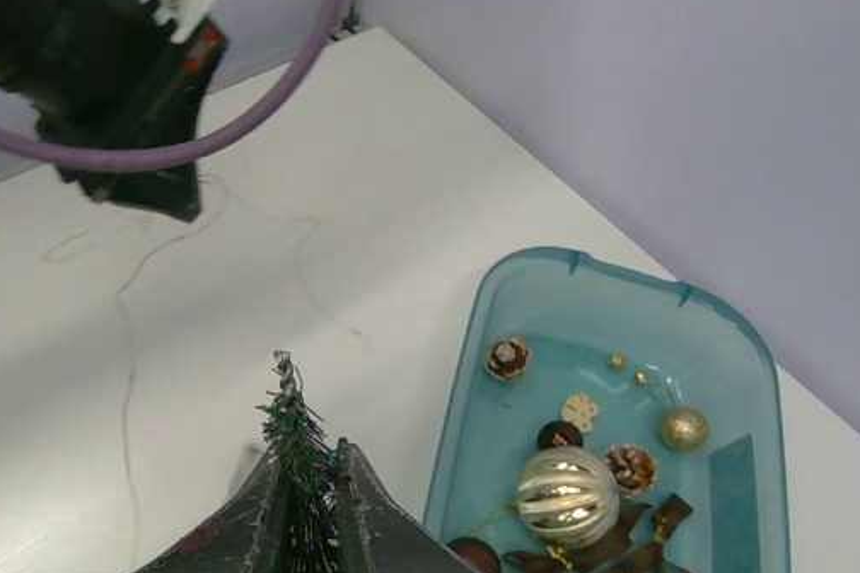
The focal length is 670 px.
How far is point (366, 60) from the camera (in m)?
0.808
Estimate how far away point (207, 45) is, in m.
0.293
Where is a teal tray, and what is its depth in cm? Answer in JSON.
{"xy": [582, 309], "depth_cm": 60.3}
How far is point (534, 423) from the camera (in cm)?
58.3
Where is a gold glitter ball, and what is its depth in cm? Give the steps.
Position in the image: (685, 428)
Endpoints: (685, 406), (685, 451)
Size in pixels = 451 - 406 = 45 px
Real size ≈ 3.8 cm
Distance = focal length * real size / size in pixels = 670 * 3.8 / 45 = 56.6 cm
